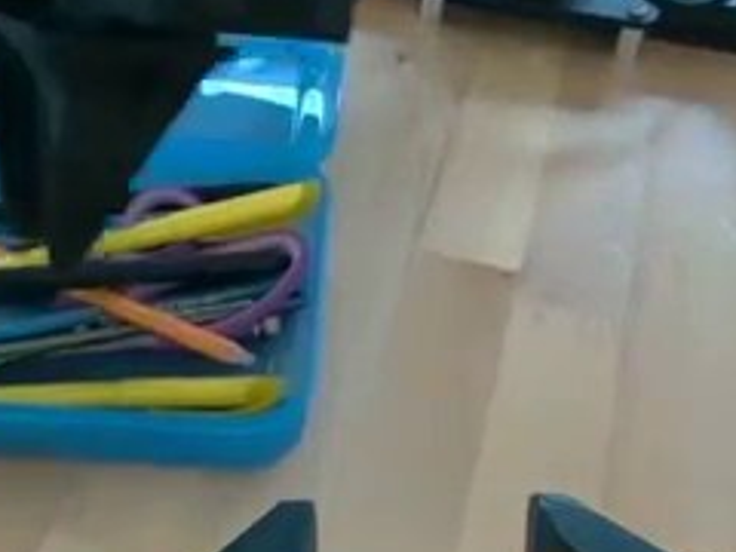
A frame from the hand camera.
please estimate depth for the point at (599,56)
A: 27.9cm
B: 54.3cm
Answer:
B: 54.3cm
Give the depth of the point at (541,240) relative to the camera.
A: 44.9cm
B: 6.5cm
C: 12.3cm
D: 23.5cm
Answer:
A: 44.9cm
How far back from the lens is the point at (145,188)?
A: 81.6cm
B: 44.1cm
Answer:
B: 44.1cm
Depth reading at the point at (23,449)?
A: 35.7cm
B: 18.7cm
Answer:
A: 35.7cm
what depth is the point at (271,59) at
A: 51.0cm
B: 112.3cm
Answer:
A: 51.0cm
The point at (590,35): more than 130cm from the lens or not?
A: Yes
B: No
Answer:
B: No
